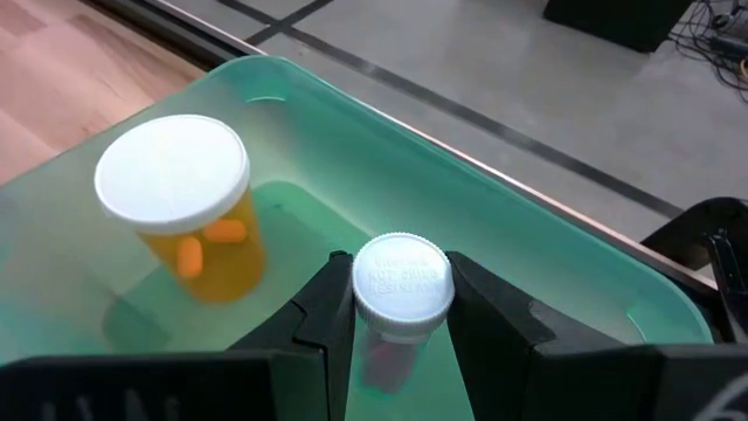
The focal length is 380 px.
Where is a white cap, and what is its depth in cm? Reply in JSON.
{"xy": [172, 168], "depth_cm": 11.5}
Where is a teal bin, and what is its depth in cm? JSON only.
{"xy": [354, 181], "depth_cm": 17.6}
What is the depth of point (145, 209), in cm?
10.7
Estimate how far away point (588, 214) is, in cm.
128.2
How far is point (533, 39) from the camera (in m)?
1.91
